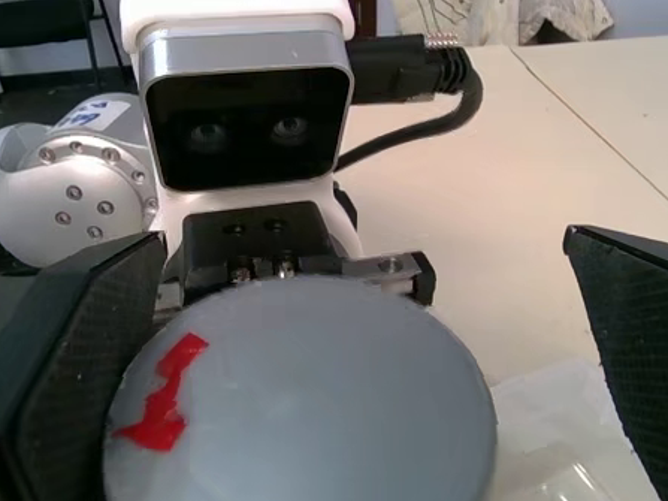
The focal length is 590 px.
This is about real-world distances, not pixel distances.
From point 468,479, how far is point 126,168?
0.179 metres

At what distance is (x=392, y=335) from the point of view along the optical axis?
3.06 inches

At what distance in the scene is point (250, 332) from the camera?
7.8cm

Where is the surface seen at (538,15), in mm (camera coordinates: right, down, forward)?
(382, -438, 1075)

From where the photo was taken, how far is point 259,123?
126 millimetres

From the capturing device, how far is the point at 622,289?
8.5cm

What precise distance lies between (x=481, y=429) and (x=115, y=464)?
4.2 centimetres

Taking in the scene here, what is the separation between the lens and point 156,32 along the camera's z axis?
4.39 inches

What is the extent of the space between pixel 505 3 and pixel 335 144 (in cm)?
121.7

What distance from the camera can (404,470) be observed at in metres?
0.066

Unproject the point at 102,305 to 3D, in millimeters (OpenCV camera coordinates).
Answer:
(-28, 7, 71)

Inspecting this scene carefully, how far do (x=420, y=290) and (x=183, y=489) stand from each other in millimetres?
92

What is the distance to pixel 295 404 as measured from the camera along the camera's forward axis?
0.070m

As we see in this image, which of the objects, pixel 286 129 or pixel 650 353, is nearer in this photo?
pixel 650 353

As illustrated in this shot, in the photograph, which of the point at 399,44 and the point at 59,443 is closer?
the point at 59,443

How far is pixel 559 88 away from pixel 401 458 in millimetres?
583

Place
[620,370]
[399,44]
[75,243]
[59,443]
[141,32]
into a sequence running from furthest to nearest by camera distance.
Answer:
[75,243] → [399,44] → [141,32] → [620,370] → [59,443]

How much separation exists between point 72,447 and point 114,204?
0.165 meters

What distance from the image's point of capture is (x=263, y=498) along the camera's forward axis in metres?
0.063

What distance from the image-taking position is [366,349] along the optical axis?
2.97 inches

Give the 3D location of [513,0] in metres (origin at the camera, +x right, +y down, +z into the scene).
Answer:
(0.366, -0.510, 1.174)

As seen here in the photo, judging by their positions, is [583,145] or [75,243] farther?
[583,145]

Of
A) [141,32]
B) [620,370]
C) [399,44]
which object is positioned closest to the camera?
[620,370]
